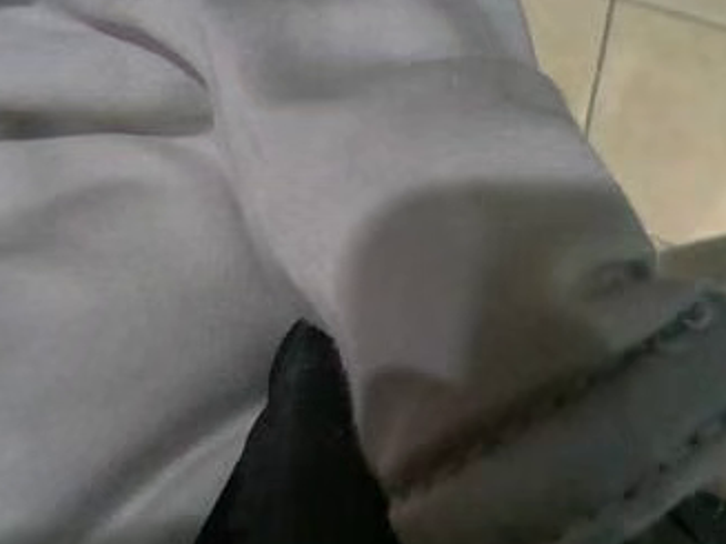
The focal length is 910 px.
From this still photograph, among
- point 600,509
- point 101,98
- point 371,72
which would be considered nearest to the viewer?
point 600,509

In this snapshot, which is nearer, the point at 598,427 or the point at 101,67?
the point at 598,427

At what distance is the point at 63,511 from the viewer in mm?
90

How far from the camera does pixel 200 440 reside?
97mm

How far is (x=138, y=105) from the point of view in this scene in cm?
11.5

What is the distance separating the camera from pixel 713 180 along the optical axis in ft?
2.50

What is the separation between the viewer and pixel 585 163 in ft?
0.25

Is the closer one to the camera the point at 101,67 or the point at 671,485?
the point at 671,485

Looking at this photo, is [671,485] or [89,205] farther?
[89,205]

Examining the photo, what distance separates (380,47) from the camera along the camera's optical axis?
0.328 ft

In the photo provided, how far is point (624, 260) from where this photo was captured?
0.224 ft

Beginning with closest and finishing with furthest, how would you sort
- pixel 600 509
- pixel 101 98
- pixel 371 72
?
pixel 600 509 < pixel 371 72 < pixel 101 98

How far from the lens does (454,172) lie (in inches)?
2.85

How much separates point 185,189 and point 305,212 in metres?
0.03

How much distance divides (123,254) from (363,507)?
5.3cm

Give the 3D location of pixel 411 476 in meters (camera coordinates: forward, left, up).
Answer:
(0.063, -0.003, -0.014)

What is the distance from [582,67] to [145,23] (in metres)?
0.69

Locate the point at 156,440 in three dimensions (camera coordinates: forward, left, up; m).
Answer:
(0.095, 0.022, -0.018)

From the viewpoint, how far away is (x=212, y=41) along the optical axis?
0.10 meters

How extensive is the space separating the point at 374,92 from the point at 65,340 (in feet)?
0.14

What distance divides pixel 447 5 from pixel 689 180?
0.70 metres

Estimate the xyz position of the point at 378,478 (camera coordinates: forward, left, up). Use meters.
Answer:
(0.064, -0.001, -0.015)
